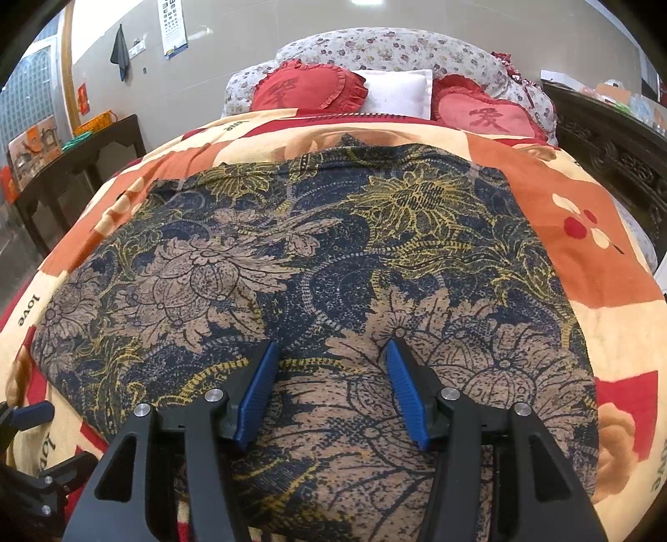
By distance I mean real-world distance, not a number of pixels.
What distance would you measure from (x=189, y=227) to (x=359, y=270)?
167mm

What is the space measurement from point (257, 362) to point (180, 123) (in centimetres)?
171.9

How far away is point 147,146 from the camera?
1273 millimetres

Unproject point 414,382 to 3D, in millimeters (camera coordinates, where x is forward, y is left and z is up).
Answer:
(81, -28, -35)

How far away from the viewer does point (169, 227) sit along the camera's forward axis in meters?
0.21

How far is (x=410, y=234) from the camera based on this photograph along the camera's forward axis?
160mm

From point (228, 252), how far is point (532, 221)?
27.5 cm

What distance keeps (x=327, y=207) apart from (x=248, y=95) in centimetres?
90.4

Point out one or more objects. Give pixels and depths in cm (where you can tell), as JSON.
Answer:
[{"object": "white pillow", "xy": [396, 92], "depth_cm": 59.1}, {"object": "dark wooden table", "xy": [75, 167]}]

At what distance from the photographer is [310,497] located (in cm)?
6.5

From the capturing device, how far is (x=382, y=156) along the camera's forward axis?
206mm

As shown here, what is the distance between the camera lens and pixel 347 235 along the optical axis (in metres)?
0.17

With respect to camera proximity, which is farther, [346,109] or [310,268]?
[346,109]

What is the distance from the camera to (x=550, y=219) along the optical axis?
0.616ft

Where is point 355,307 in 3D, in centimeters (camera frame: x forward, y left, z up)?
(13.1, -1.1, -1.4)

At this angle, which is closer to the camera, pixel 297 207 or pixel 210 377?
pixel 210 377

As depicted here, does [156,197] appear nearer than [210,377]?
No

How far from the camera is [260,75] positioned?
715 mm
